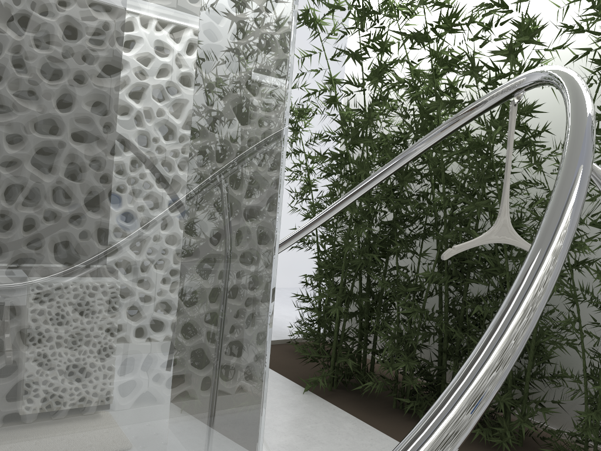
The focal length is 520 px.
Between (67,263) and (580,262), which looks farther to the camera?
(580,262)

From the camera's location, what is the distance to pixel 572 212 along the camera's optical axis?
933mm

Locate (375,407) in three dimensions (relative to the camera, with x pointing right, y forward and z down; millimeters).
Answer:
(593, 4124, 1444)

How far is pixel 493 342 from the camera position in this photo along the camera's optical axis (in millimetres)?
763

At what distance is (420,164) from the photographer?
13.9 ft

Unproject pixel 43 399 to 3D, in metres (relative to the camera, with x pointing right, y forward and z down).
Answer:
(-0.65, 1.31, 0.44)

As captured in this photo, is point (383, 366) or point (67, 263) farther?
point (383, 366)

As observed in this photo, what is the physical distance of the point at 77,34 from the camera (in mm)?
1301

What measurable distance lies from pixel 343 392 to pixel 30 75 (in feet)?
12.4

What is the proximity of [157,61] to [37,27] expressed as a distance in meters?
0.29

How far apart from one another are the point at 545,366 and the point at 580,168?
9.96ft

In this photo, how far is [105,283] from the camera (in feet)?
4.52

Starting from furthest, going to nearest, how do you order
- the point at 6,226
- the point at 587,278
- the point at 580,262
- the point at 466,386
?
the point at 587,278 > the point at 580,262 > the point at 6,226 > the point at 466,386

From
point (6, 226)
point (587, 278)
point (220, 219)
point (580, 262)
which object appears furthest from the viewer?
point (587, 278)

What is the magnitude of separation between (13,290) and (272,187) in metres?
0.77

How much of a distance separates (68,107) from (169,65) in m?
0.30

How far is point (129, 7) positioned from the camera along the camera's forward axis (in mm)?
1366

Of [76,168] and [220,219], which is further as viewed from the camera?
[220,219]

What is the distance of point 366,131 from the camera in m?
4.04

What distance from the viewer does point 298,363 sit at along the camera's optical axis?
5.18 metres

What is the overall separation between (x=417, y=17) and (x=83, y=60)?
461cm

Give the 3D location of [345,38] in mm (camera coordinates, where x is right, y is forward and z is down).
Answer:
(900, 10428, -3745)

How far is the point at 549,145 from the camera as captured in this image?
401 cm
